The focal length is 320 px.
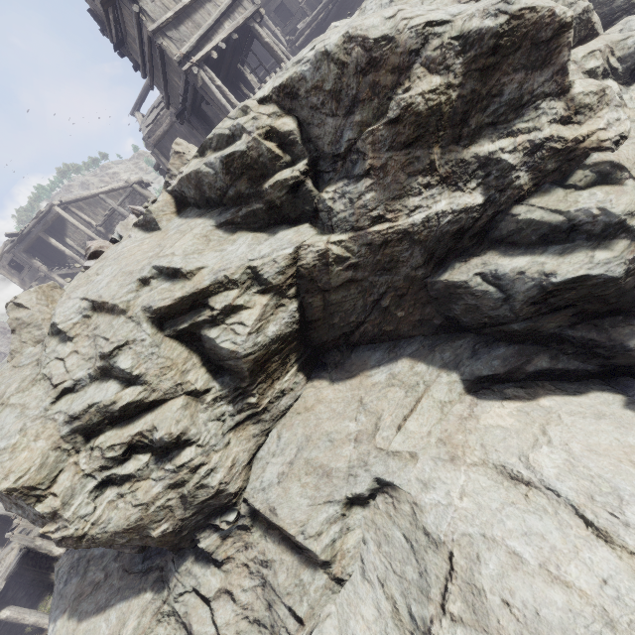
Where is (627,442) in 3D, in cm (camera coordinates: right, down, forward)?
(341, 137, 349)

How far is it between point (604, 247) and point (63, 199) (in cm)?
3390

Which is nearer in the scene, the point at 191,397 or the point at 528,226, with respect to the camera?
the point at 528,226

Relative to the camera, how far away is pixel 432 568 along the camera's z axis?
3.57 m

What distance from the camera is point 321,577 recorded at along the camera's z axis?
4363mm

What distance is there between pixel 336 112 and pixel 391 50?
94 cm

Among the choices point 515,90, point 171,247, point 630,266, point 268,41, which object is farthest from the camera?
point 268,41

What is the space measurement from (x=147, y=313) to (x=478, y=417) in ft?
16.1

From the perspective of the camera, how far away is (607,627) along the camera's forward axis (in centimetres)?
250

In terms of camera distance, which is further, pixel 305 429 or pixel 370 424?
pixel 305 429

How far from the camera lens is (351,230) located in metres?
4.54

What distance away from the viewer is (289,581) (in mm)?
4484

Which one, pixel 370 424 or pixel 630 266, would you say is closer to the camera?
pixel 630 266

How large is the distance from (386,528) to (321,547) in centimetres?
91

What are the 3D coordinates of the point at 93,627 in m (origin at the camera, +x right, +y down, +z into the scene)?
(-3.79, 5.26, 5.38)

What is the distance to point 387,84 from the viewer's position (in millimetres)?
4027

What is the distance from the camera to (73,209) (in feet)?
86.2

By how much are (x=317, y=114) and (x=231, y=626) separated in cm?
765

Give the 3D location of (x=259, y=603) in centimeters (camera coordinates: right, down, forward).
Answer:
(-87, 427, 473)

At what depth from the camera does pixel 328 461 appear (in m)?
4.75

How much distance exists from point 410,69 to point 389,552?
5955 millimetres

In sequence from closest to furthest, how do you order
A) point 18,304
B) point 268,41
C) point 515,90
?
point 515,90 < point 18,304 < point 268,41

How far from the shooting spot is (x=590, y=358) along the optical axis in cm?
424
